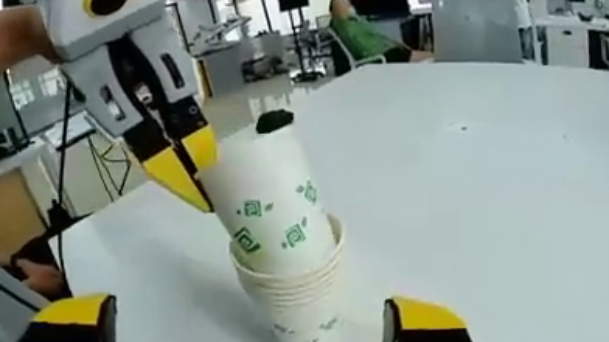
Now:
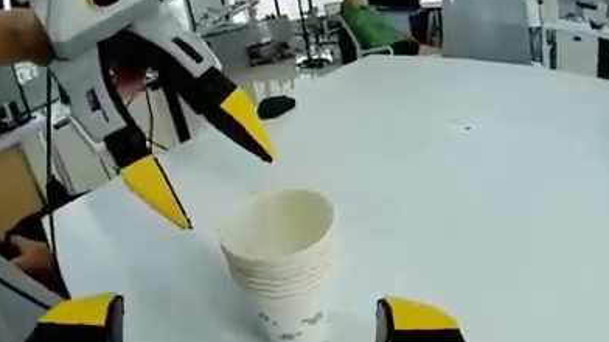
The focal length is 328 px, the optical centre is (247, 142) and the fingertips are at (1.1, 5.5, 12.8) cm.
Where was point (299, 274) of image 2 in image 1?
[310, 281]
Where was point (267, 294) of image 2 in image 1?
[280, 303]
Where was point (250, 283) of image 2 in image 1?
[262, 294]
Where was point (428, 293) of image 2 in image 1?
[434, 294]
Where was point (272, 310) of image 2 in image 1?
[285, 319]
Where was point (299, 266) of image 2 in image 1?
[310, 273]
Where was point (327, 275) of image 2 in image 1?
[337, 281]
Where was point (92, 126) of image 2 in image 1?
[108, 122]
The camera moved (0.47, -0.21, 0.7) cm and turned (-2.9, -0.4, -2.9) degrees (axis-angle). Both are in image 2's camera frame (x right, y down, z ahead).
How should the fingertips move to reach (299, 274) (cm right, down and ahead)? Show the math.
In image 1: (310, 281)
Lens distortion: too large to triangulate
Depth by eye ~ 17.0 cm
Right of the camera ~ 2.9 cm
Down from the camera ~ 7.3 cm
Offset = (right, down, depth) - fingertips = (2.9, 7.3, 17.0) - (1.1, 5.5, 12.8) = (1.8, 1.8, 4.2) cm
Would the fingertips close on that exact spot? no
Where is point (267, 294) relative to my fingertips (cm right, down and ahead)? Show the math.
In image 1: (280, 303)
Lens distortion: too large to triangulate
Depth by eye ~ 17.8 cm
Right of the camera ~ 1.2 cm
Down from the camera ~ 8.9 cm
Offset = (right, down, depth) - fingertips = (1.2, 8.9, 17.8) - (1.1, 5.5, 12.8) = (0.1, 3.4, 5.0) cm
Would the fingertips close on that exact spot? no
